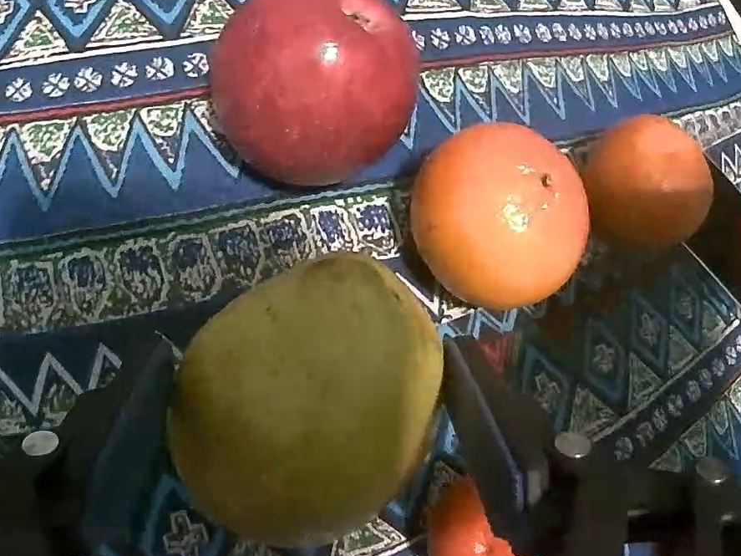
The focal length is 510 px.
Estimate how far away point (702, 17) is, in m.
0.29
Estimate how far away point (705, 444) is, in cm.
17.1
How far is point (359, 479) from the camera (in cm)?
8.6
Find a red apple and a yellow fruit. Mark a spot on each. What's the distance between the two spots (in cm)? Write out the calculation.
Red apple: at (313, 72), depth ≈ 14.1 cm
Yellow fruit: at (304, 396), depth ≈ 8.6 cm
Difference in the image plane ≈ 7.2 cm
Depth difference = 14.1 - 8.6 = 5.5 cm
Distance = sqrt(difference in the image plane^2 + depth difference^2) = sqrt(7.2^2 + 5.5^2) = 9.1 cm
